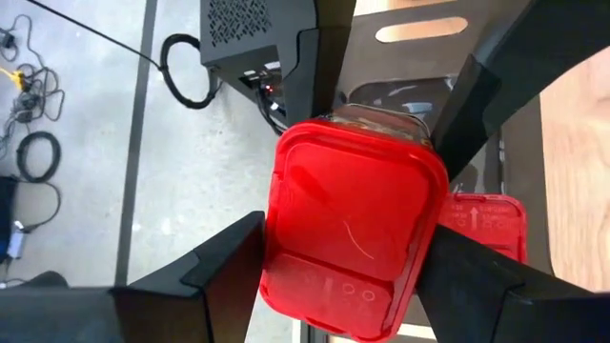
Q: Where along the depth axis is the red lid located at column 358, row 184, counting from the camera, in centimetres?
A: 8.2cm
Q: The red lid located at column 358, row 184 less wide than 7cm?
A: yes
